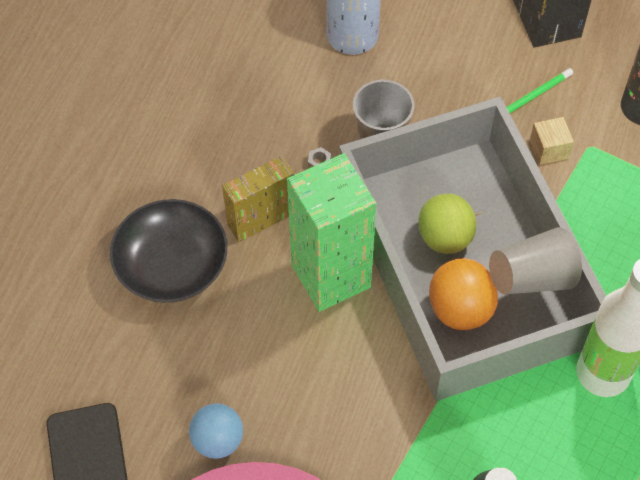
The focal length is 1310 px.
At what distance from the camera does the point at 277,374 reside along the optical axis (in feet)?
4.69

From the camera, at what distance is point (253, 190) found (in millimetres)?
1441

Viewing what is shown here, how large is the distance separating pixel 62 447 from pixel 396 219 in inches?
18.02

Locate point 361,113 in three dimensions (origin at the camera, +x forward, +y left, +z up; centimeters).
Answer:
(155.0, -4.9, 15.0)

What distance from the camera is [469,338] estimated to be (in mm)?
1445

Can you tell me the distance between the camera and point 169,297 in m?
1.46

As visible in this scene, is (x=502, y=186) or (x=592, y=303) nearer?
(x=592, y=303)

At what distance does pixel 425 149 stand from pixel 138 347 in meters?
0.41

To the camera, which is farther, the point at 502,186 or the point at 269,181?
the point at 502,186

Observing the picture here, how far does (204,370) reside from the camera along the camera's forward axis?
143.1 cm

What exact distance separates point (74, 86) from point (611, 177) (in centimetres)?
66.5

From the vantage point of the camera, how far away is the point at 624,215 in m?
1.53

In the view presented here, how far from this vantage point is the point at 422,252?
1.50 metres

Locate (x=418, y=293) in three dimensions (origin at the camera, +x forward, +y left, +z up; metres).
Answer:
(1.473, -0.111, -0.060)

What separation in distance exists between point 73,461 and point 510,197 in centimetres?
58.3

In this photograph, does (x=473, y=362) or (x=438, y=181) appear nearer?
(x=473, y=362)

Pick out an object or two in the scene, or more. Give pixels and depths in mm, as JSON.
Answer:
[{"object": "bowl", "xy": [168, 250], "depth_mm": 1501}, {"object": "cup", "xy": [537, 264], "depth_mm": 1372}]

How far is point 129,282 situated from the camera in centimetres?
146.6
